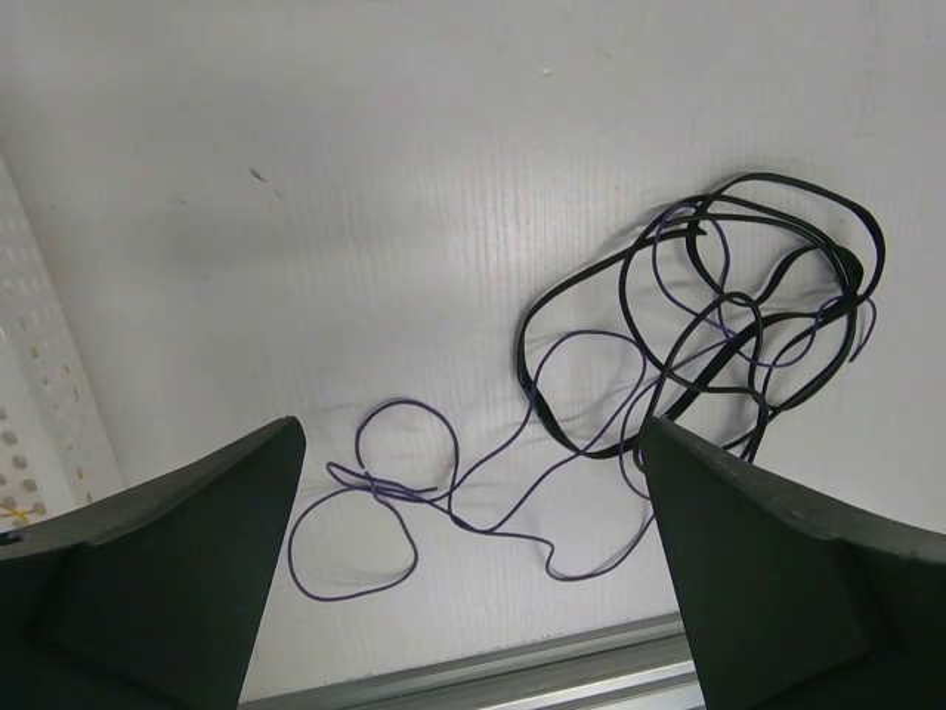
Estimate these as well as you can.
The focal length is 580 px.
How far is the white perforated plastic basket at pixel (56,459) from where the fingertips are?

around 135mm

